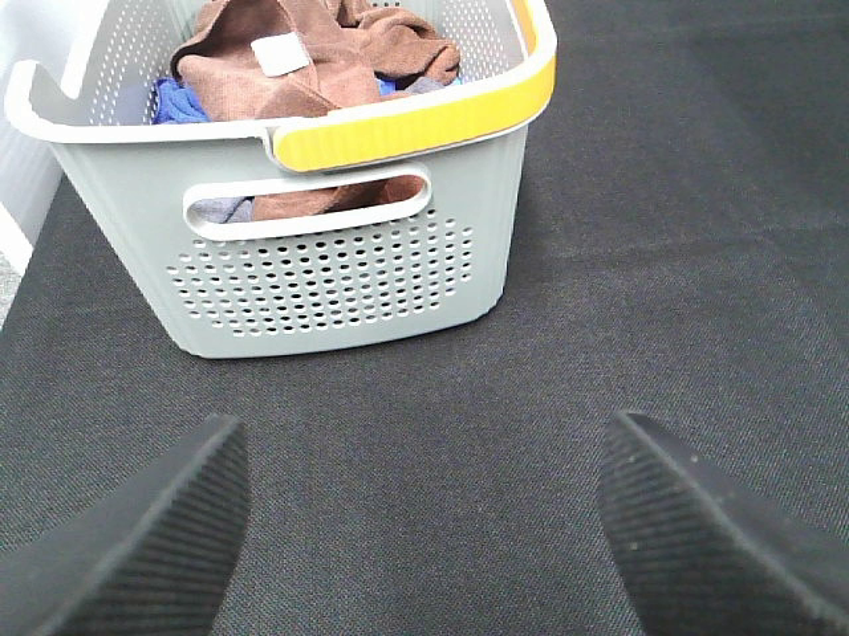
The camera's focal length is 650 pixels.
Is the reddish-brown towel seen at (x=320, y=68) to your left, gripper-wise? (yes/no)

yes

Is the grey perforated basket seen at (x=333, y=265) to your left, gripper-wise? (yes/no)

yes

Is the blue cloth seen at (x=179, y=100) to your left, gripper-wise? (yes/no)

yes

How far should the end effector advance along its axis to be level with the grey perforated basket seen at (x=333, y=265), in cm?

The along-axis distance from the fingertips to the grey perforated basket seen at (x=333, y=265) works out to 24.3 cm.

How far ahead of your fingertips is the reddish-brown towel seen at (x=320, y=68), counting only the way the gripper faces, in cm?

The fingertips would draw even with the reddish-brown towel seen at (x=320, y=68) after a forward move of 42.4 cm.

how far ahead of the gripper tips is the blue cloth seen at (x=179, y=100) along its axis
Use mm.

The gripper's remaining advance to be level with the blue cloth seen at (x=179, y=100) is 407 mm.

